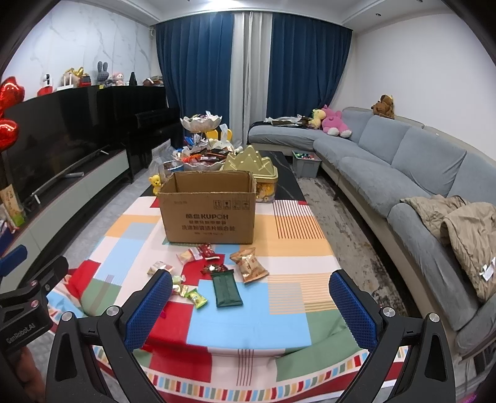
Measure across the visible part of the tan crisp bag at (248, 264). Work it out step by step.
Actual span ~ 7.7 cm
Edges: (240, 250), (257, 279)
Span in the image = sqrt((257 - 240)**2 + (279 - 250)**2) = 34 px
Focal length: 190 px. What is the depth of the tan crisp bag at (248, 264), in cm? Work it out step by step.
Distance = focal length * actual span / span in the image = 190 * 7.7 / 34 = 43.0 cm
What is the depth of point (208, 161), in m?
0.754
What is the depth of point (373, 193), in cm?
91.5
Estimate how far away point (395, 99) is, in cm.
141.8
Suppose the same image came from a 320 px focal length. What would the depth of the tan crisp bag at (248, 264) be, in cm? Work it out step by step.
Distance = focal length * actual span / span in the image = 320 * 7.7 / 34 = 72.5 cm
